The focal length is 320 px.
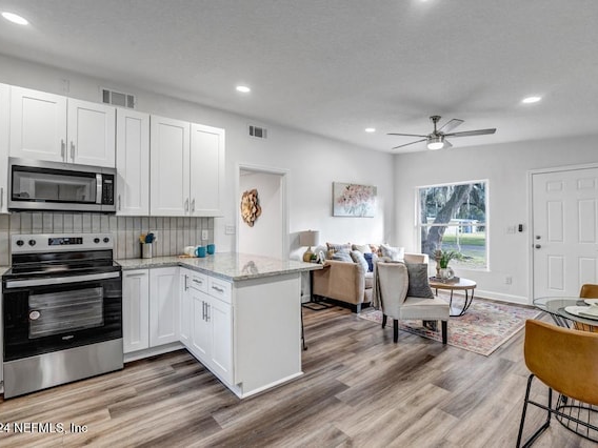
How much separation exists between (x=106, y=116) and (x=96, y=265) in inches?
54.7

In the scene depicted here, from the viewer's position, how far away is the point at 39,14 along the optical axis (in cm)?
227

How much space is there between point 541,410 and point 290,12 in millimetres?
3290

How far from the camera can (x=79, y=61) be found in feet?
9.63

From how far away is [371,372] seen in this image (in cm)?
279

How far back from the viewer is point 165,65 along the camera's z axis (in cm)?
299

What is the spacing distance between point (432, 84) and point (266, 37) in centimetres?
180

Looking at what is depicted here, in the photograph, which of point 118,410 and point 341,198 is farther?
point 341,198

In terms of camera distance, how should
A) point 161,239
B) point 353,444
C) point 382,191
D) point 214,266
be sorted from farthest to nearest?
point 382,191 > point 161,239 > point 214,266 > point 353,444

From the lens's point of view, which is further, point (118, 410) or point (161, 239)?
point (161, 239)

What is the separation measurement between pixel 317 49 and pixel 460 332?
3.44 metres

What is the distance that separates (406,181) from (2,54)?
6.26 m

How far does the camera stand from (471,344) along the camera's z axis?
341cm

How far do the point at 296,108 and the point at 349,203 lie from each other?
227 centimetres

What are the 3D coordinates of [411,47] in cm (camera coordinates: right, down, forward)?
(91, -143, 258)

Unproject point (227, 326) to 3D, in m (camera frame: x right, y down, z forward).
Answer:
(-0.53, 0.76, 2.40)

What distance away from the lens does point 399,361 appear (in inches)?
119

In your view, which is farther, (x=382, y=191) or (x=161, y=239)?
(x=382, y=191)

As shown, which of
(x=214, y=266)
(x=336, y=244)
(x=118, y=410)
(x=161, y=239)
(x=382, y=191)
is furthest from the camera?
(x=382, y=191)

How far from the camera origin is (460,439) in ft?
6.36

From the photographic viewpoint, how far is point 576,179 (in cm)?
485

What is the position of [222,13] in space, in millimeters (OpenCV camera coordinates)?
(-520, -1441, 2201)

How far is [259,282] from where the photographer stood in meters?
2.48
